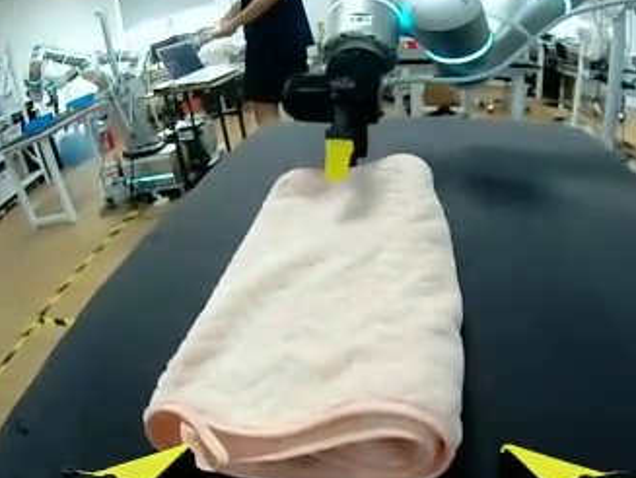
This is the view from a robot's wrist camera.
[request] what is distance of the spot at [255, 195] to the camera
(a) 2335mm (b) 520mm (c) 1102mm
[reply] b
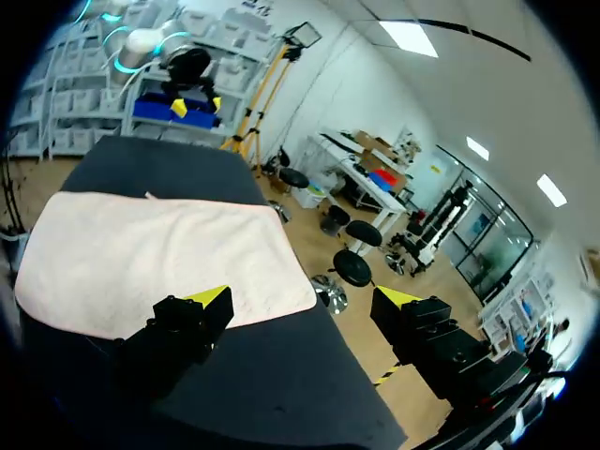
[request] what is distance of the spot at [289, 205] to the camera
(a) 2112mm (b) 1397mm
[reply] a
